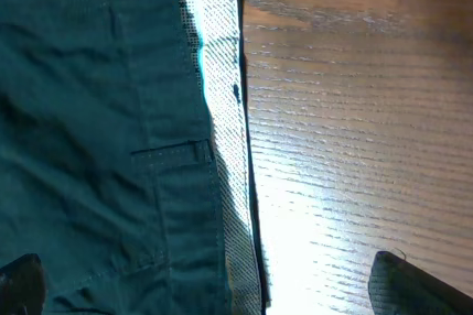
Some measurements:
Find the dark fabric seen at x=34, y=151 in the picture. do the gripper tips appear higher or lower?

lower

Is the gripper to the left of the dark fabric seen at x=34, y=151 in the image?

no

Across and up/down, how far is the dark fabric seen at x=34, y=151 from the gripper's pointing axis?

left by 11.0 cm, then down by 2.4 cm

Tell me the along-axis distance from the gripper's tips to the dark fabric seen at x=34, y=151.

13.6 cm

